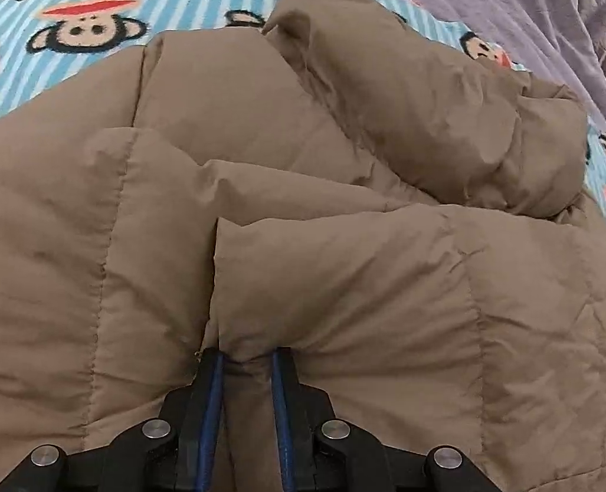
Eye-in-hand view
**Question:** how far is it the spot at pixel x=191, y=141 to the spot at pixel x=175, y=76
(in mm) Digits only.
**Answer:** 30

**Question:** Distance of the spot at pixel x=206, y=35 relative to the spot at pixel x=336, y=344, in mm? Digits only.
**Answer:** 133

**Question:** Which is farther away in this picture, the spot at pixel x=191, y=141 or the spot at pixel x=443, y=27?
**Answer:** spot at pixel x=443, y=27

**Question:** Depth-wise, which is further back, the spot at pixel x=205, y=101 or the spot at pixel x=336, y=265?
**Answer:** spot at pixel x=205, y=101

**Question:** Compute the depth of the spot at pixel x=206, y=35 in camera coordinates. (in mm) Digits only.
**Answer:** 133

